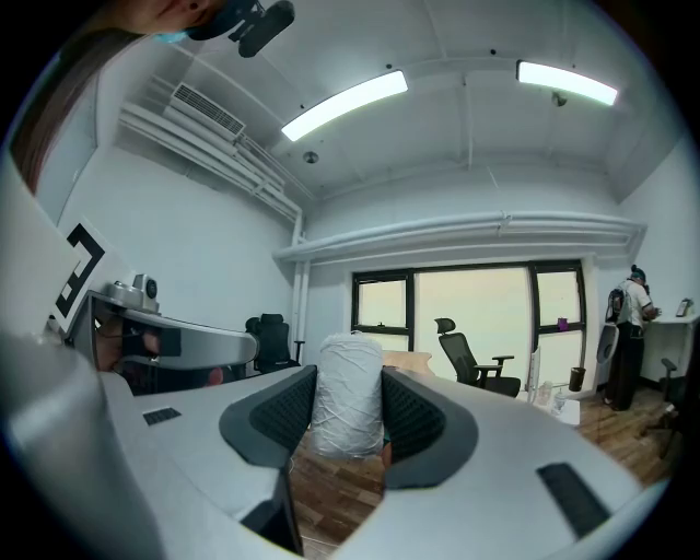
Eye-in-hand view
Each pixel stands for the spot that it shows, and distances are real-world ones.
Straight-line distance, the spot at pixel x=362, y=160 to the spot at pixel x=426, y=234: 146 centimeters.
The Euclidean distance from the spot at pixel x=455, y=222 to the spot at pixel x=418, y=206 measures 71 centimeters.
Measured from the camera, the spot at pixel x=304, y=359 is 253 centimeters away.
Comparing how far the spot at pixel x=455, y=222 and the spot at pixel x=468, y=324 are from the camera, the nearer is the spot at pixel x=455, y=222.
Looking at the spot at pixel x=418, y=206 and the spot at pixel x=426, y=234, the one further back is the spot at pixel x=418, y=206.
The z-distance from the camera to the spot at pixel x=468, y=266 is 193 centimeters.
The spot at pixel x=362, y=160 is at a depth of 204 centimeters.
